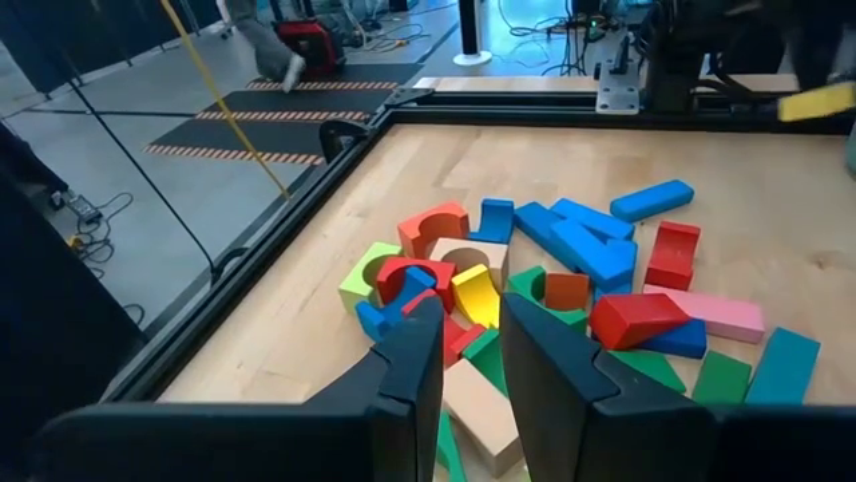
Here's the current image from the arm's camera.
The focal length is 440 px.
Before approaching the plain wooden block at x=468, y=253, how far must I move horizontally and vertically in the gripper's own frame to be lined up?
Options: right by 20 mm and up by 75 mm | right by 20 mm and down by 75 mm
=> right by 20 mm and down by 75 mm
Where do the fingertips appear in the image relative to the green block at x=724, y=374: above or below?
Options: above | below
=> above
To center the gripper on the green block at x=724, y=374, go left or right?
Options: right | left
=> right
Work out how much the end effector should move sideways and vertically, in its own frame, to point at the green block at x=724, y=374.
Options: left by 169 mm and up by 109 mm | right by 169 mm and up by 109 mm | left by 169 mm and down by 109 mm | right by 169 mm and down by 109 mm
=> right by 169 mm and down by 109 mm
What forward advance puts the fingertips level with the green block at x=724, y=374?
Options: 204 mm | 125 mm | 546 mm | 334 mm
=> 125 mm
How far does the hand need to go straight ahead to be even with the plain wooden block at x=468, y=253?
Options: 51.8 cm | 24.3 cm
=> 24.3 cm
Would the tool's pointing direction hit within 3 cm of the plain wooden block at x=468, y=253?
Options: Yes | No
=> No
